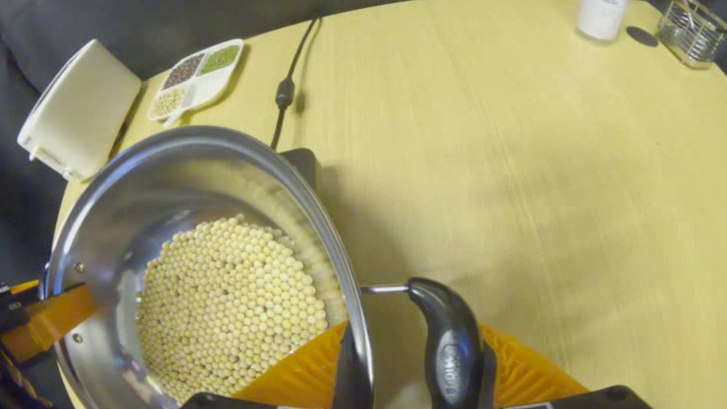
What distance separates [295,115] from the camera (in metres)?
0.349

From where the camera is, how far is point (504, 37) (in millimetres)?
336

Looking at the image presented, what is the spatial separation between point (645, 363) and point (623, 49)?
433 millimetres

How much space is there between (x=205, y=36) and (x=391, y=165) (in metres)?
0.429

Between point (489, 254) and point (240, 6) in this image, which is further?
point (240, 6)

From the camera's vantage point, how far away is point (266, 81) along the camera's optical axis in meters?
0.388

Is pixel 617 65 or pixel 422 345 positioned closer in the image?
pixel 422 345

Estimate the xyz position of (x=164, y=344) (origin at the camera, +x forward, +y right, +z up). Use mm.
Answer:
(207, -167, -130)

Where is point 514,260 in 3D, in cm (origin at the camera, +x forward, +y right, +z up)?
(22.7, 11.5, -5.0)

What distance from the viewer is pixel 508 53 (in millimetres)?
322

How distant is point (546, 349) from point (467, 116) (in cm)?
24.7

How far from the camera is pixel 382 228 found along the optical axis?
0.872 feet

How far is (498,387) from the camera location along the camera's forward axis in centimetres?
8.3

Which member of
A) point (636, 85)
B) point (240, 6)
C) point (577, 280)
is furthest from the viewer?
point (240, 6)

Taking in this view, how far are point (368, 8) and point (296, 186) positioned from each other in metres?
0.442

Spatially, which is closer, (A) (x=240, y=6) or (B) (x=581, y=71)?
(B) (x=581, y=71)

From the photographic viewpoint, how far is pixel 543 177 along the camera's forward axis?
0.819 ft

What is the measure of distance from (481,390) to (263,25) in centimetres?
56.9

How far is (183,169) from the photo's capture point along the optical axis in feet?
0.675

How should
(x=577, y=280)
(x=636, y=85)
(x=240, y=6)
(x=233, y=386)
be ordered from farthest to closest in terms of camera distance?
(x=240, y=6) → (x=636, y=85) → (x=577, y=280) → (x=233, y=386)

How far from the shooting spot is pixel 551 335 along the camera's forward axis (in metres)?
0.194

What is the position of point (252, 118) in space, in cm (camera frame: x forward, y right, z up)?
(35.9, -13.4, 11.2)

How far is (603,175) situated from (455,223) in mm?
150
